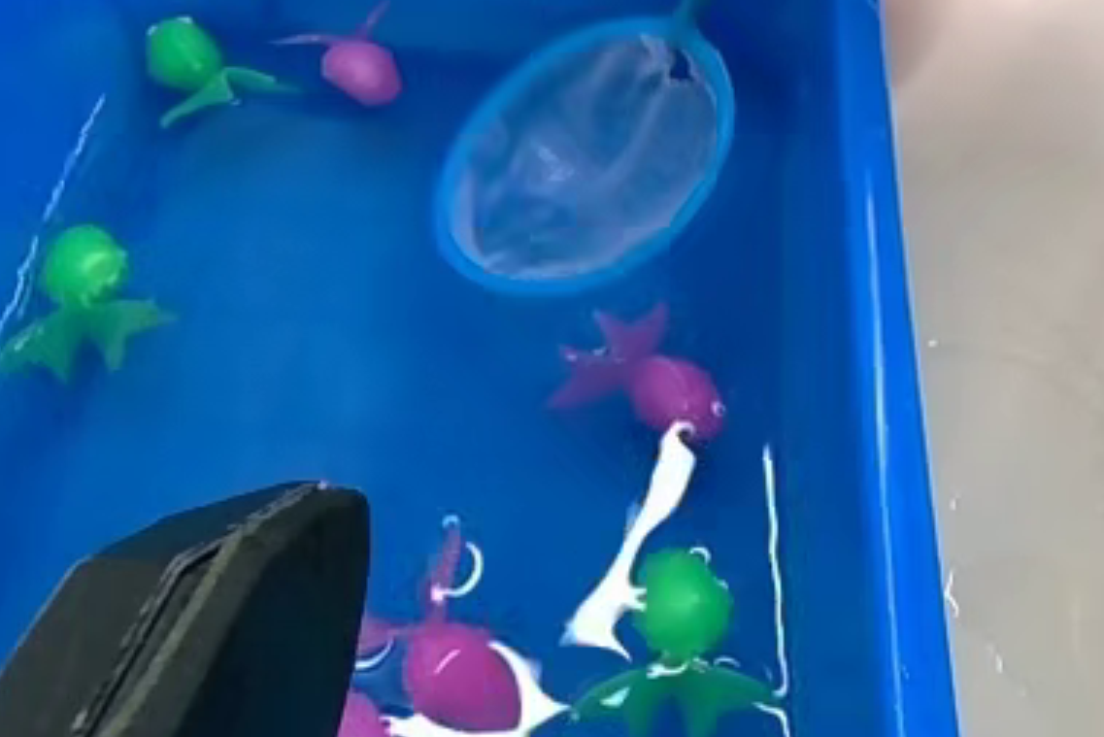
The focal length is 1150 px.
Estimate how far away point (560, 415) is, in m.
0.238
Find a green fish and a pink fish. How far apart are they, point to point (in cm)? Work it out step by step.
Green fish: pixel (85, 263), depth ≈ 23.7 cm
Pink fish: pixel (668, 388), depth ≈ 23.6 cm
Offset in the image plane ≈ 12.4 cm
Depth offset = 23.7 − 23.6 = 0.1 cm
Straight-line distance = √(offset in the image plane² + depth offset²) = √(12.4² + 0.1²) = 12.4 cm
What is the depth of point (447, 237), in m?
0.249
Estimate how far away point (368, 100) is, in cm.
28.1
